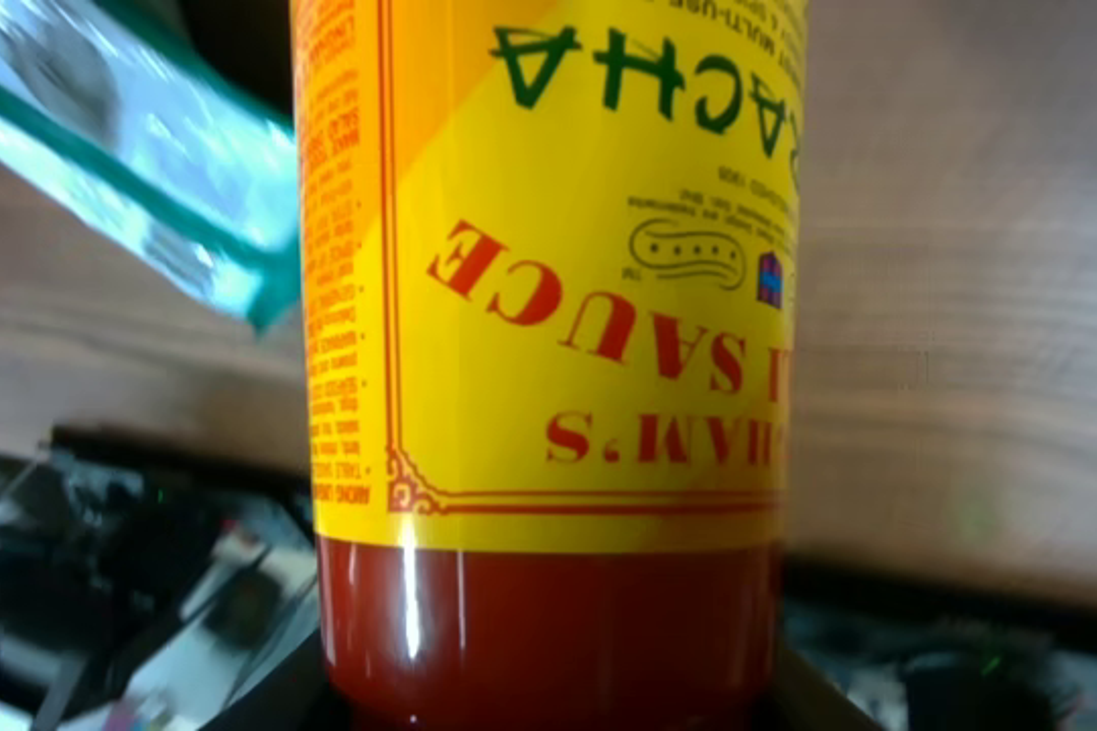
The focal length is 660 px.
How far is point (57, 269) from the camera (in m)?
0.359
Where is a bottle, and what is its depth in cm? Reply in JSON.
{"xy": [549, 141], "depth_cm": 6.1}
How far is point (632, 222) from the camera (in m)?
0.063
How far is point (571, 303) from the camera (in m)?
0.062
